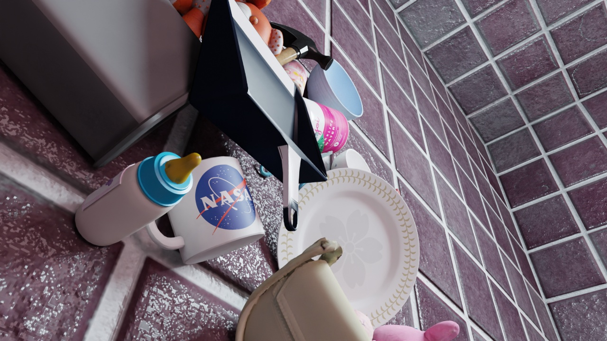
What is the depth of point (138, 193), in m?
0.350
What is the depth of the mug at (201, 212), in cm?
46.8
